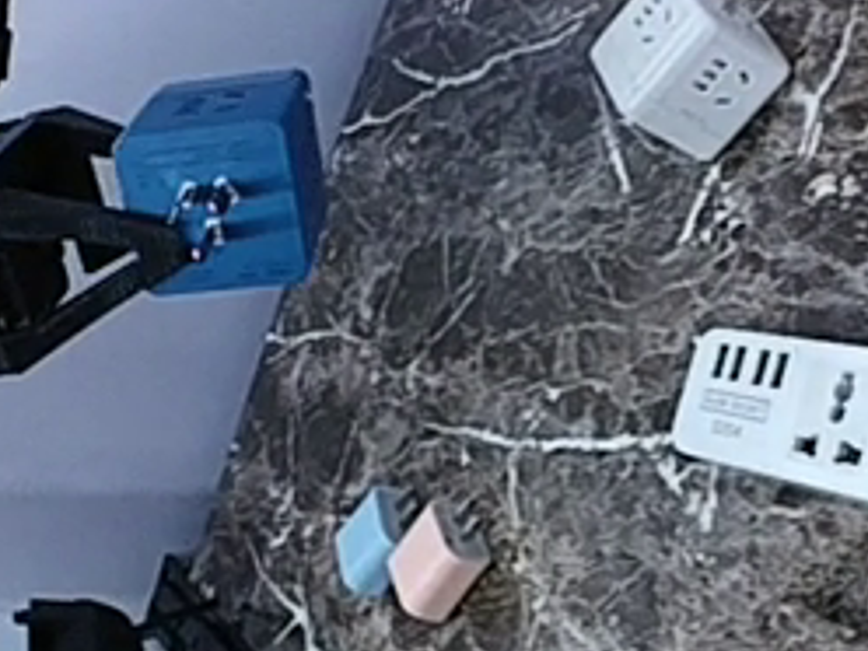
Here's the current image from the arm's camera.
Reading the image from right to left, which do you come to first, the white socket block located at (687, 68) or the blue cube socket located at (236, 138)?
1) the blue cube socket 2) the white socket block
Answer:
2)
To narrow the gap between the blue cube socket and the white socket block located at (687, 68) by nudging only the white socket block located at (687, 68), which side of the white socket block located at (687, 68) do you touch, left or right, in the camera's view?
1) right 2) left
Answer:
1)
